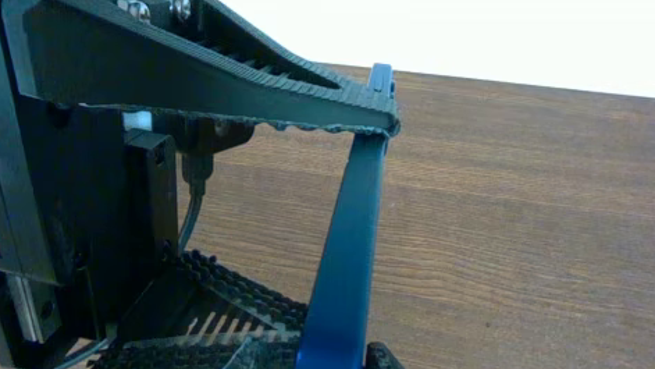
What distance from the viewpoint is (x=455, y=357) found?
364 millimetres

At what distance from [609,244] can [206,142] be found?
38.0 cm

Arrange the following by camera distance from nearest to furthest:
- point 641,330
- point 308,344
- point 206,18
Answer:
point 308,344, point 206,18, point 641,330

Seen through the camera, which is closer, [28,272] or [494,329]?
[28,272]

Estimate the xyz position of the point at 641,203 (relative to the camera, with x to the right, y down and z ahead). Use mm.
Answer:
(295, 19, 427)

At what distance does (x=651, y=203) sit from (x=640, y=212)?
0.052 ft

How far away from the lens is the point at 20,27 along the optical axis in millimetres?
82

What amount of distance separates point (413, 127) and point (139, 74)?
1.348ft

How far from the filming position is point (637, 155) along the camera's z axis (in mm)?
454

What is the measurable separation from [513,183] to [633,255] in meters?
0.118

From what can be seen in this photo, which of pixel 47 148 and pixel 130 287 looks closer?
pixel 47 148

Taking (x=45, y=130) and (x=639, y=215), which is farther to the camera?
(x=639, y=215)

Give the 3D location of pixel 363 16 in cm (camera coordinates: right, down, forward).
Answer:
(3.7, -17.1, 46.3)

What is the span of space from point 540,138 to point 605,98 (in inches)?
3.78

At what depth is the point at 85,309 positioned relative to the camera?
0.437 ft

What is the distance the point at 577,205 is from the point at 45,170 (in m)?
0.445

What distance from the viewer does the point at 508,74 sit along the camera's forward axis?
0.496 m

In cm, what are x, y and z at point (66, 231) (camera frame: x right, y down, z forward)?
(-6.7, 1.2, 11.3)

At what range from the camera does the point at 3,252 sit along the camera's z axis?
0.109 metres

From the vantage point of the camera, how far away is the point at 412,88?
0.506 meters

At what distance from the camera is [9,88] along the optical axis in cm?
8.8

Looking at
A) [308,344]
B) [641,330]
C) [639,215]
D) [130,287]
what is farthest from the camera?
[639,215]

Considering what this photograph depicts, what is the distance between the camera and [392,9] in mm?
449
